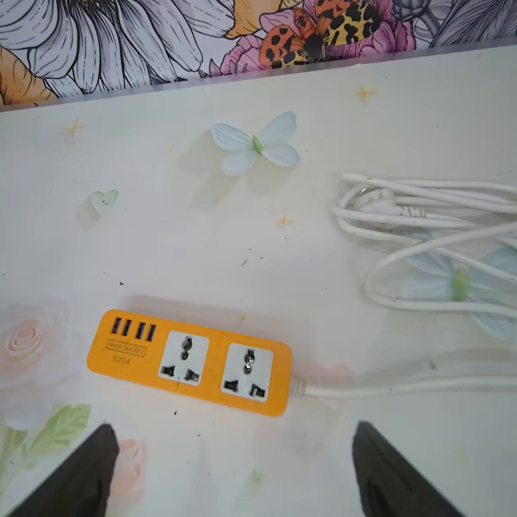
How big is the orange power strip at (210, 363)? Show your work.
Physical size ≈ 15.8 cm
Edge pixels: (95, 336), (289, 382)
Size in the image = √((289 - 95)² + (382 - 336)²) = 199 px
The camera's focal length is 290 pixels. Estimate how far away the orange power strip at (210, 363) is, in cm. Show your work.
Depth = focal length · physical size / size in the image = 290 · 15.8 / 199 = 23.0 cm
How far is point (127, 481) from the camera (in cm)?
22.2
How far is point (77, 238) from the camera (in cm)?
32.1
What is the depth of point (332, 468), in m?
0.210
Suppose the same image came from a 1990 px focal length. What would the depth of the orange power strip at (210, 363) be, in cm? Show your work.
Depth = focal length · physical size / size in the image = 1990 · 15.8 / 199 = 158.0 cm
